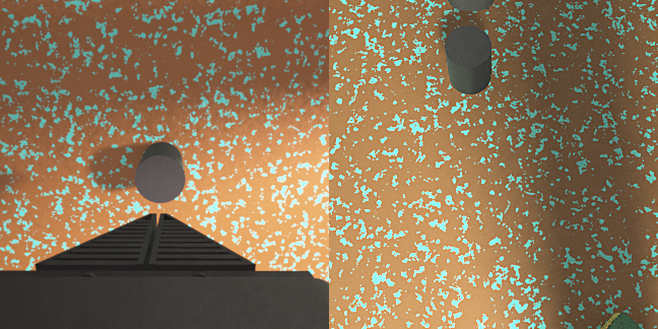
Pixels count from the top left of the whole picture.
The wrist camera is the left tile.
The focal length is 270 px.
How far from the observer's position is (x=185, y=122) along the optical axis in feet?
0.917

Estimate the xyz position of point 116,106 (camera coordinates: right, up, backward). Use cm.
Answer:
(-4.8, 5.8, -27.7)

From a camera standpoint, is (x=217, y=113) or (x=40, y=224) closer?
(x=217, y=113)

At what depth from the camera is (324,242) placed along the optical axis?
0.313 m

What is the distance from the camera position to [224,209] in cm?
30.5

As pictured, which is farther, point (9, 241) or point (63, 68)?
point (9, 241)

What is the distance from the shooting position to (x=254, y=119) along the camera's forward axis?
0.277 metres

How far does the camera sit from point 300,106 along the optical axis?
0.272 meters

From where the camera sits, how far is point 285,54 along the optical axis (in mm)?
260

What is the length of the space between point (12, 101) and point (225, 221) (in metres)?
0.254

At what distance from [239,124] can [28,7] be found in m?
0.226

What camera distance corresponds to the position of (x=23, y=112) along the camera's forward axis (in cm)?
28.1

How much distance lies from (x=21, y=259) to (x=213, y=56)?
30.8 centimetres

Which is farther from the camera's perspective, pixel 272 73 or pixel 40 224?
pixel 40 224

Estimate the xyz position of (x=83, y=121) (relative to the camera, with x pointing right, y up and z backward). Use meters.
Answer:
(-0.082, 0.044, -0.282)

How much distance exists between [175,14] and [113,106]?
4.09 inches

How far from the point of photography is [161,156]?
0.228 meters
